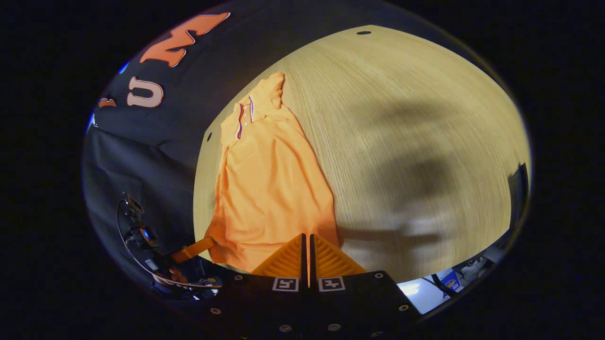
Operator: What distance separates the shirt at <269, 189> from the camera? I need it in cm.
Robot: 22.6
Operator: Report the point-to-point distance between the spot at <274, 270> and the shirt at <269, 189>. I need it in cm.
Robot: 15.5
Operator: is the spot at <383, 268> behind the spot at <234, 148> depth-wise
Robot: nope
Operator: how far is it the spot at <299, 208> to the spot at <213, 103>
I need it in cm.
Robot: 73.5
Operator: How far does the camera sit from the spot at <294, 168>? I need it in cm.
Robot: 20.7
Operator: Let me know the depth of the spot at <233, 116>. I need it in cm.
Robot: 40.6
